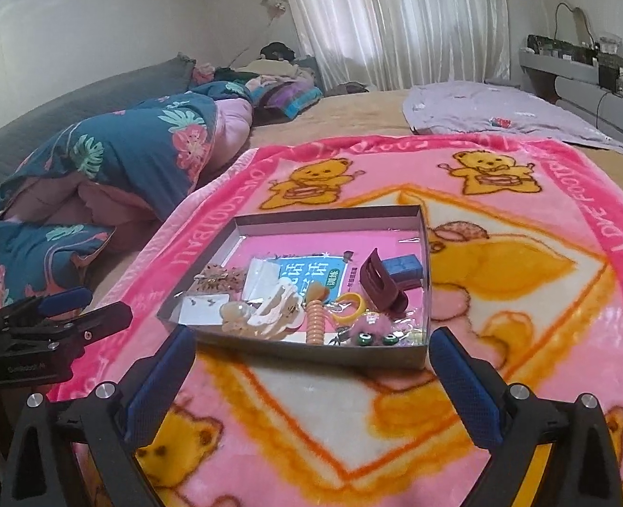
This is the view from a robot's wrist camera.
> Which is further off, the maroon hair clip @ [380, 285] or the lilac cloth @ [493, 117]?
The lilac cloth
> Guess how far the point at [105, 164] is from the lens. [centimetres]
46.2 centimetres
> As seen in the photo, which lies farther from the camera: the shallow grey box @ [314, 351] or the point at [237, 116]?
The point at [237, 116]
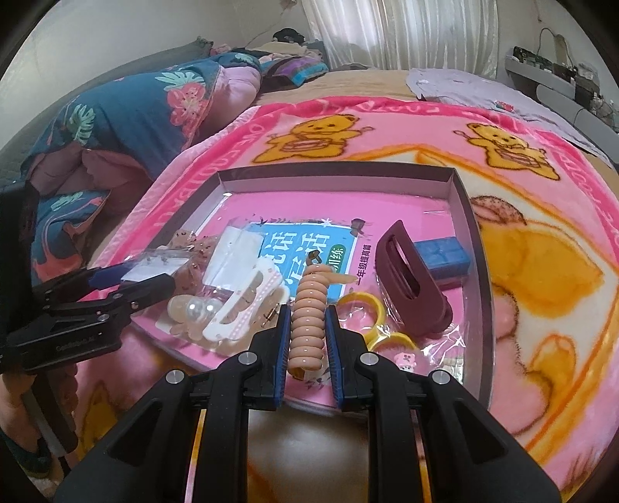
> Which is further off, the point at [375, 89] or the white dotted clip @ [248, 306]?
The point at [375, 89]
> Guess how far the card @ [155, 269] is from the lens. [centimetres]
16.8 centimetres
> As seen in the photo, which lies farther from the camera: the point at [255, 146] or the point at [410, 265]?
The point at [255, 146]
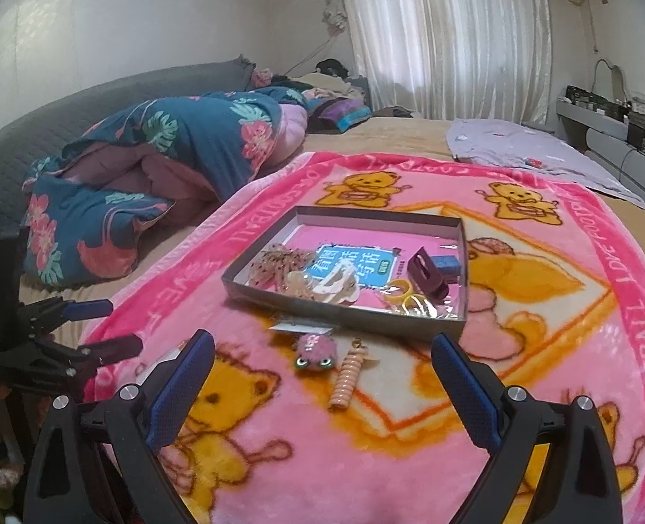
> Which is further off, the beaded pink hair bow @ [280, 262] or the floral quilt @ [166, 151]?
The floral quilt
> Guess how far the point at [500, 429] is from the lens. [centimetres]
5.8 centimetres
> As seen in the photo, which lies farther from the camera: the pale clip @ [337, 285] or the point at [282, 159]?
The point at [282, 159]
